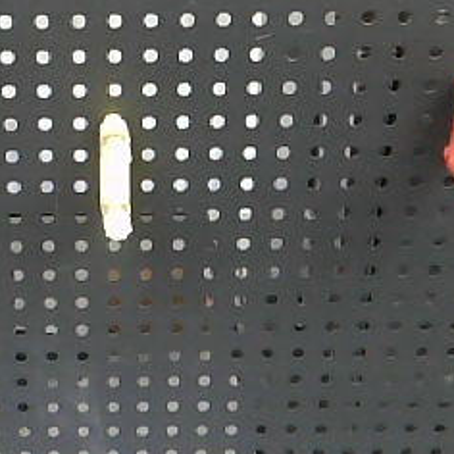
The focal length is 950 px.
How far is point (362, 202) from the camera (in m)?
0.452
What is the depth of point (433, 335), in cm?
48.6
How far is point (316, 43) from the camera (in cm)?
41.7
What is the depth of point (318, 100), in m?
0.429
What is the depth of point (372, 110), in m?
0.432
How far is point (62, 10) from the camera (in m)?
0.408
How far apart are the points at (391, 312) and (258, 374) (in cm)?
7.4
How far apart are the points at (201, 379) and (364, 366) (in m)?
0.085
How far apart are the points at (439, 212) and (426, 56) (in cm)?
7.8
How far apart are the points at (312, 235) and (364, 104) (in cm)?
6.8
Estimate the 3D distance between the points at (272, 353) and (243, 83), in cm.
14.3
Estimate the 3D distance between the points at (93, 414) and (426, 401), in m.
0.177
